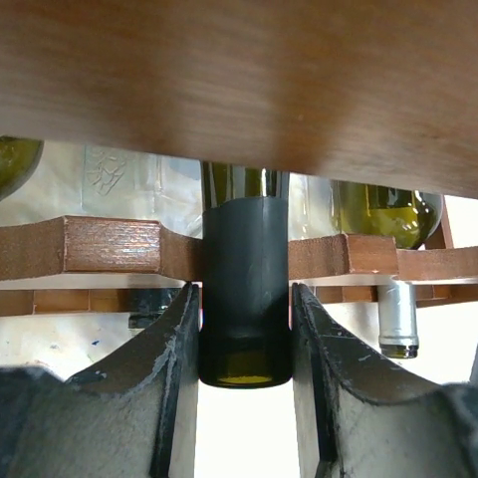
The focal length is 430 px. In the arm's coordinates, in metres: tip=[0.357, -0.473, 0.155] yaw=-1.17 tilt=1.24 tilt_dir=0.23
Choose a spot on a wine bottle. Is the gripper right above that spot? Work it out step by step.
Wine bottle: at (245, 334)
Where the gripper would land: (248, 294)
Gap right in the image ≈ -0.009 m
Gap up in the image ≈ -0.016 m
Image right, in the arm's axes = (cos(yaw), sin(yaw)) = (cos(-1.17), sin(-1.17)) = (0.390, -0.921)
Image up, in the arm's axes = (-sin(yaw), cos(yaw)) = (0.921, 0.390)
Move = gap right × image right + gap up × image up = -0.009 × (0.390, -0.921) + (-0.016) × (0.921, 0.390) = (-0.018, 0.002) m
New position = tip + move = (0.357, -0.473) + (-0.018, 0.002) = (0.339, -0.471) m
Length of the move = √((-0.018)² + 0.002²) = 0.018 m
Lined up (within 0.02 m)? 0.018 < 0.02, so yes
